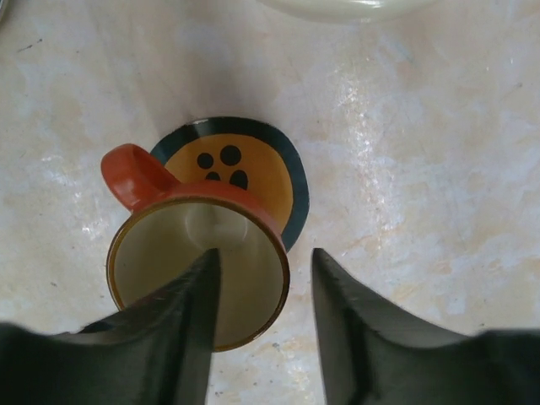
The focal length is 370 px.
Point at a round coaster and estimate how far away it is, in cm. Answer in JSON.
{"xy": [289, 180], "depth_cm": 17.7}
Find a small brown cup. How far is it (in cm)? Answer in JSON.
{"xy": [251, 274], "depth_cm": 15.3}
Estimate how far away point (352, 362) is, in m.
0.070
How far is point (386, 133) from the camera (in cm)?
17.0
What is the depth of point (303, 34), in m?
0.154
